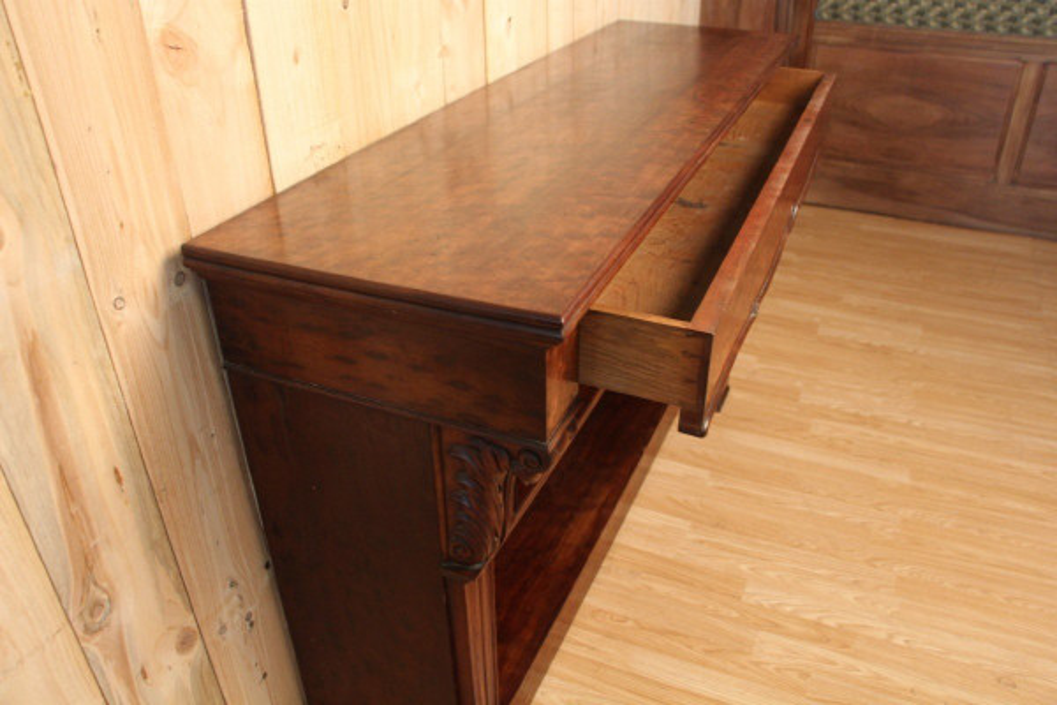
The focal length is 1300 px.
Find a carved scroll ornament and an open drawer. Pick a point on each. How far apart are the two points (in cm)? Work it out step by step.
Carved scroll ornament: pixel (483, 497), depth ≈ 181.2 cm
Open drawer: pixel (707, 259), depth ≈ 231.5 cm
Gap in the image plane ≈ 52.8 cm
Depth gap = 231.5 − 181.2 = 50.3 cm
Distance = √(gap in the image plane² + depth gap²) = √(52.8² + 50.3²) = 72.9 cm
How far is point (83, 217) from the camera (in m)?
1.654
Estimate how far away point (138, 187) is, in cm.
170.7
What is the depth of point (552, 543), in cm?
254.1
